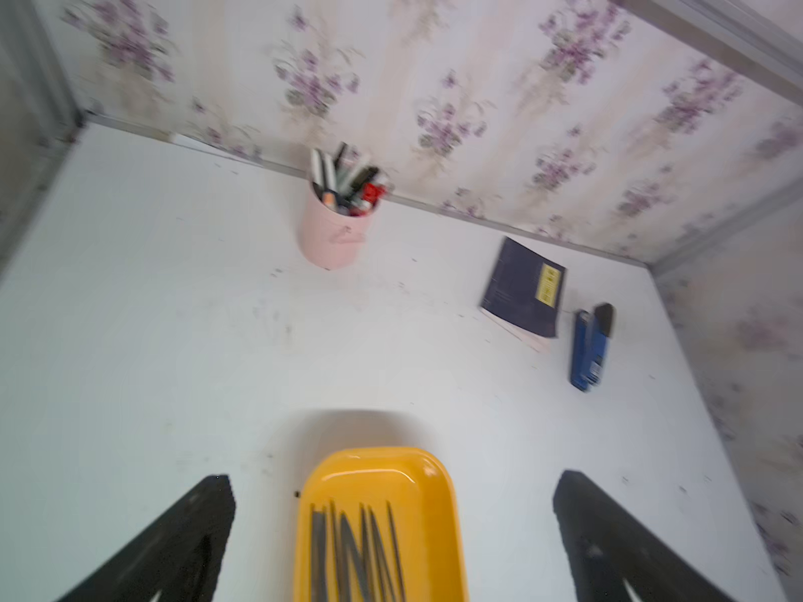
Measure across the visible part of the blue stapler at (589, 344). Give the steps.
Real span: about 14.7 cm
Edge pixels: (581, 390), (596, 306)
Span in pixels = sqrt((596 - 581)^2 + (390 - 306)^2) = 85 px
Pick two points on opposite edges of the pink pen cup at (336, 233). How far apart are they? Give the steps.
Real span: about 8.9 cm
Edge pixels: (302, 217), (362, 245)
Span in pixels = sqrt((362 - 302)^2 + (245 - 217)^2) = 66 px
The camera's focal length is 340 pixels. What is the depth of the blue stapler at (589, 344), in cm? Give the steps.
Distance from the camera = focal length * real span / span in pixels = 340 * 14.7 / 85 = 58.8 cm
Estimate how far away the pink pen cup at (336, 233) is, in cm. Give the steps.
Distance from the camera = focal length * real span / span in pixels = 340 * 8.9 / 66 = 45.8 cm
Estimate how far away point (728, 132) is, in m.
0.561
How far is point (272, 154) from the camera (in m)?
0.541
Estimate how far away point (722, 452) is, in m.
0.639
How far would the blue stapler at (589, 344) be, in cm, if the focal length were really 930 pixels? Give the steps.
Distance from the camera = focal length * real span / span in pixels = 930 * 14.7 / 85 = 160.8 cm
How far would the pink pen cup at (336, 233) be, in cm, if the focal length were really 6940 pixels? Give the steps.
Distance from the camera = focal length * real span / span in pixels = 6940 * 8.9 / 66 = 935.8 cm
